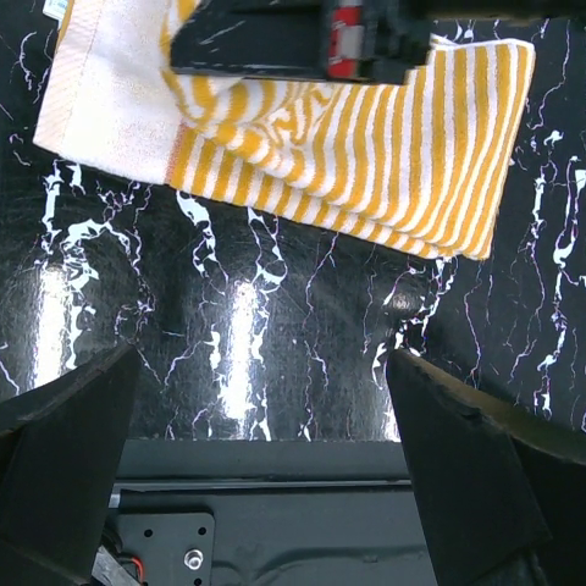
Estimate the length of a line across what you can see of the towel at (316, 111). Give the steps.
Real size ≈ 34.5 cm
Edges: (58, 50), (509, 157)
Size in the image = √((509 − 58)² + (157 − 50)²) = 464 px
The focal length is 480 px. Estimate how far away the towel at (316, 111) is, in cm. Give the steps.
Depth = focal length × real size / size in the image = 480 × 34.5 / 464 = 35.7 cm
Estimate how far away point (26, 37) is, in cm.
32.6
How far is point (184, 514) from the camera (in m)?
0.363
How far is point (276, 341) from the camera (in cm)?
38.0
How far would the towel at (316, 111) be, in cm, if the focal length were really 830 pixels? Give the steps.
Depth = focal length × real size / size in the image = 830 × 34.5 / 464 = 61.7 cm
